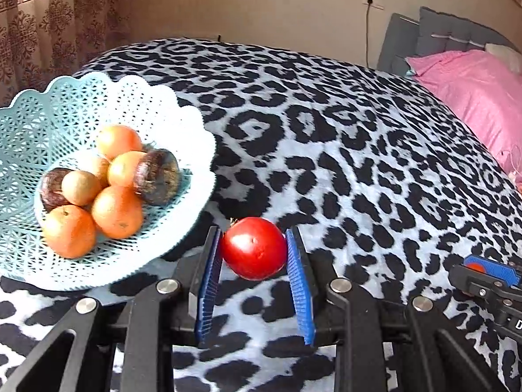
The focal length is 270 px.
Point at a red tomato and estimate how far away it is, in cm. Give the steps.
Location: (253, 247)
Endpoints: (233, 224), (275, 272)
Span in pixels = √((275 - 233)² + (272 - 224)²) = 64 px
True span ≈ 2.7 cm
Depth = focal length × true span / span in pixels = 270 × 2.7 / 64 = 11.4 cm
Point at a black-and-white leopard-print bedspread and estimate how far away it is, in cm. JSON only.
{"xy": [341, 151], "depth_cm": 30.7}
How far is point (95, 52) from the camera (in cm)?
105.4
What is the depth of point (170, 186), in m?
0.188
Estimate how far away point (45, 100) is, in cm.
20.4
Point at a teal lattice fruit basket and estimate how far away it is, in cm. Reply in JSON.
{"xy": [47, 130], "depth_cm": 21.0}
